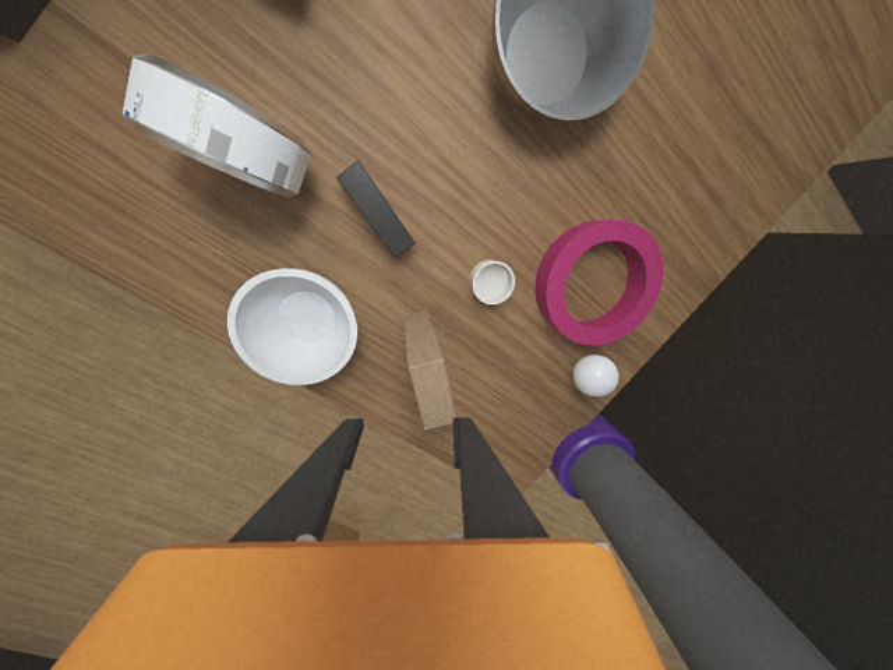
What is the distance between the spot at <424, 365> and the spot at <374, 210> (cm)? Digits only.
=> 13
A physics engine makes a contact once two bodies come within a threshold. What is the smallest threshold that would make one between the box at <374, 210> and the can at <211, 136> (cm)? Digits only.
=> 2
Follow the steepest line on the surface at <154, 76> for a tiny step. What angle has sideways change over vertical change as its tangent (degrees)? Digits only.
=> 68
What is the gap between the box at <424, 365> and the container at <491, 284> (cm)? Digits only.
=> 4
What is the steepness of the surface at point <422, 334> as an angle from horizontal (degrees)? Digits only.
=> 90
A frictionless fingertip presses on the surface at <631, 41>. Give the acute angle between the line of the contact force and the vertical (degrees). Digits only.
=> 76
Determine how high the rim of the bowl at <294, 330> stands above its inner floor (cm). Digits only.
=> 3
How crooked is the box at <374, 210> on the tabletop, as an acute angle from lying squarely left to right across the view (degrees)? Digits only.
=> 56
